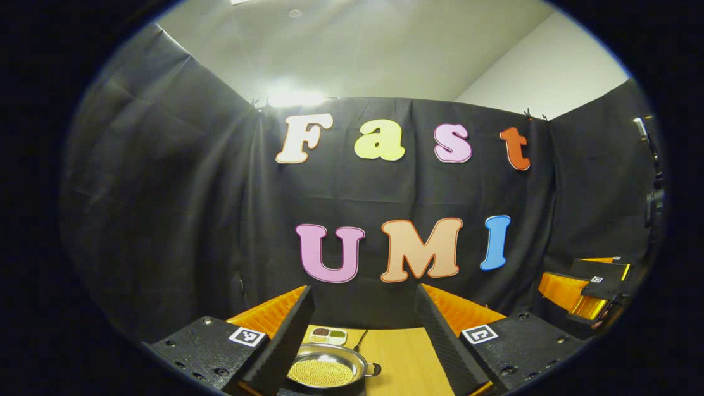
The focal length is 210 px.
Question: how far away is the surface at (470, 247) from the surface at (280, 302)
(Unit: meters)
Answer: I get 0.876 meters.

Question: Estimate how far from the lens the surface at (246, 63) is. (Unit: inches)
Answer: It's about 66.4 inches away.

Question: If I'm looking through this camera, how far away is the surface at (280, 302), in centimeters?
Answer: 10.6 centimeters or so.

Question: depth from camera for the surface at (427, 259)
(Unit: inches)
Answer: That's 30.6 inches.

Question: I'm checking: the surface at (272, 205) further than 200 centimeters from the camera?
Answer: No

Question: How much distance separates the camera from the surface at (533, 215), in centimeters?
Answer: 69.6 centimeters from the camera.

